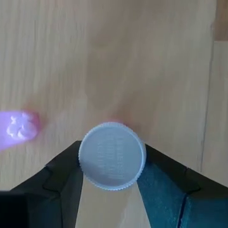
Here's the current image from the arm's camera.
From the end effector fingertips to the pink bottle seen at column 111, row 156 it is 3 cm.
